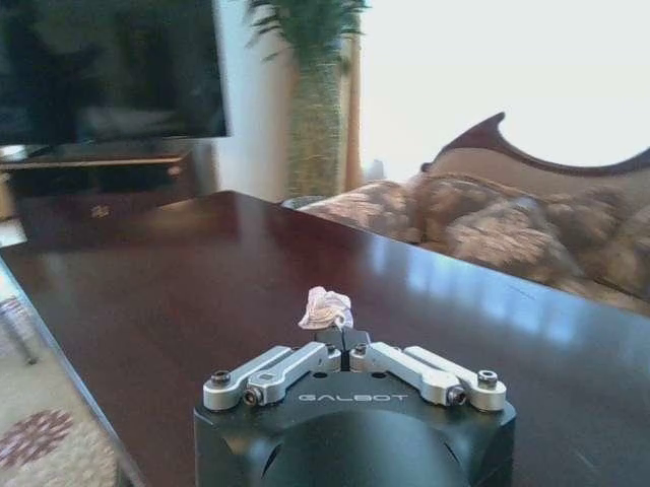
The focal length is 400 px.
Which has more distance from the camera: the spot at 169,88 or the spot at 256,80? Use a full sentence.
For the spot at 256,80 versus the spot at 169,88, the deeper object is the spot at 256,80.

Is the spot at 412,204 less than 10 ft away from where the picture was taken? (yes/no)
Yes

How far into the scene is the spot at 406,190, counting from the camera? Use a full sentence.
The spot at 406,190 has a depth from the camera of 5 ft.

